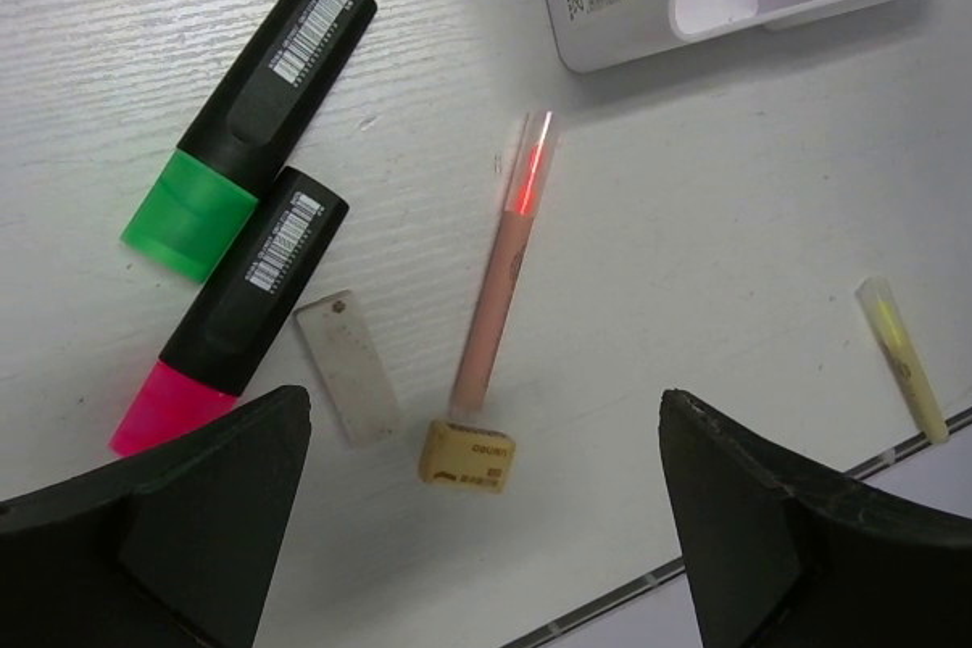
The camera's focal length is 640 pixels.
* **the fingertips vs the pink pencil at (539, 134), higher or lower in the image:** lower
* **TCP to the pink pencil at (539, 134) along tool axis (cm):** 11.9
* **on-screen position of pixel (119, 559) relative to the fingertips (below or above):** below
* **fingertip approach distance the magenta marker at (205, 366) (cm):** 3.3
